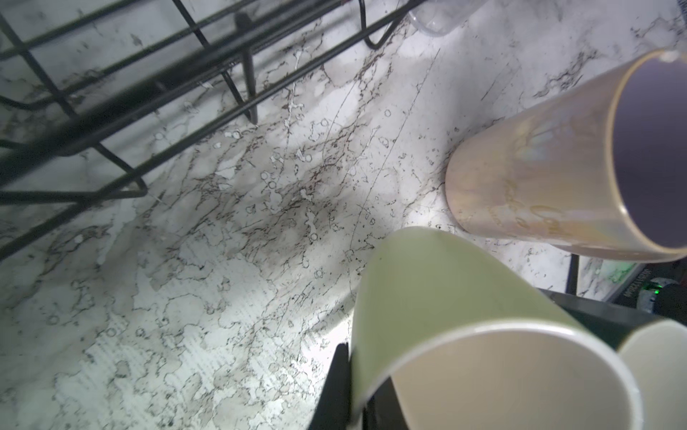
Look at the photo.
- What's nearer the camera in this picture, the surface at <586, 289> or the surface at <94, 223>?
- the surface at <94, 223>
- What's the camera depth reading for the surface at <130, 108>?
- 0.061 meters
- What's the camera depth reading for the surface at <491, 180>?
- 0.158 meters
- What's the z-distance of the surface at <120, 395> from the camera?
- 0.155 meters
- How far is the surface at <185, 152> from me, looking through this camera?
- 0.163 meters
